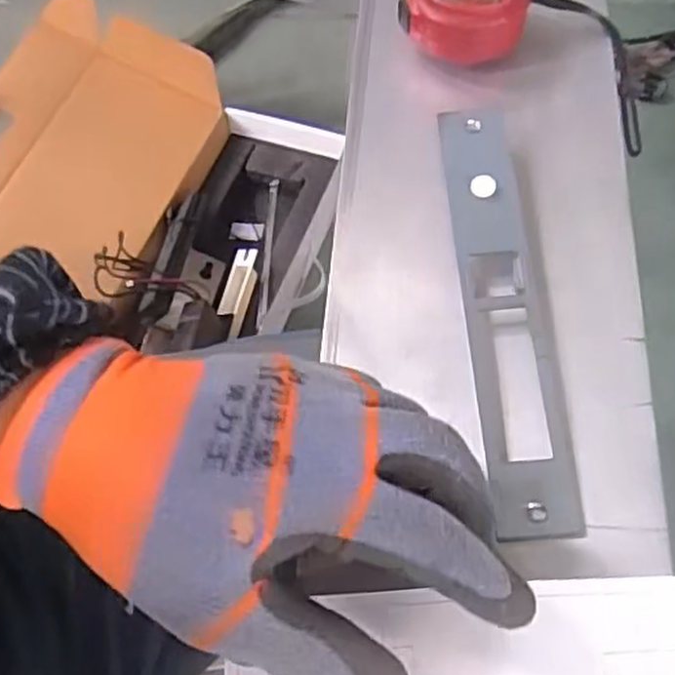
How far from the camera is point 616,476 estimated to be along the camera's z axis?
12.60 inches

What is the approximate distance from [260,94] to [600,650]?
1095mm

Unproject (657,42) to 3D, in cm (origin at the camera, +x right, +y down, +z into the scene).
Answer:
(50.2, -46.2, 117.7)

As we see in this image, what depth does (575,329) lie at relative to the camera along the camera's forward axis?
36.2 centimetres

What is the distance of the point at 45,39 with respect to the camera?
3.635 feet

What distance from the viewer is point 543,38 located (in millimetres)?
434

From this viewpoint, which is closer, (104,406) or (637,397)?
(104,406)

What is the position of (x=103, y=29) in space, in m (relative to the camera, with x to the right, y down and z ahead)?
(-0.330, -0.434, 1.084)

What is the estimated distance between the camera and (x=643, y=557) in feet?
0.987

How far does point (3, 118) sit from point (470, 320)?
3.033ft

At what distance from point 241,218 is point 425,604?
0.888 m

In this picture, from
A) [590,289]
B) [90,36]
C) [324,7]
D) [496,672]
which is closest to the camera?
[496,672]

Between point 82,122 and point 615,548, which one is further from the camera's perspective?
point 82,122

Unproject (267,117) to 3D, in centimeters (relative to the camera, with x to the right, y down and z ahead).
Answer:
(-10.0, -31.7, 109.8)

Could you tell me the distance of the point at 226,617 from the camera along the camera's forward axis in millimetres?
233

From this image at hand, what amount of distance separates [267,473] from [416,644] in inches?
4.12

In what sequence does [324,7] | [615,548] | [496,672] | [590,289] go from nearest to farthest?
[496,672]
[615,548]
[590,289]
[324,7]

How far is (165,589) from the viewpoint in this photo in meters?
0.235

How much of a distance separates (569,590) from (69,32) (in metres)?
1.078

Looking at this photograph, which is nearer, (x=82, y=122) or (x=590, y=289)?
(x=590, y=289)

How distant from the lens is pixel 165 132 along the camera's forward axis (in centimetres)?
111.4

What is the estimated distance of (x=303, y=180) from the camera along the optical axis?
3.609 ft

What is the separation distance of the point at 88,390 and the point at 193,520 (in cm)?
5.7
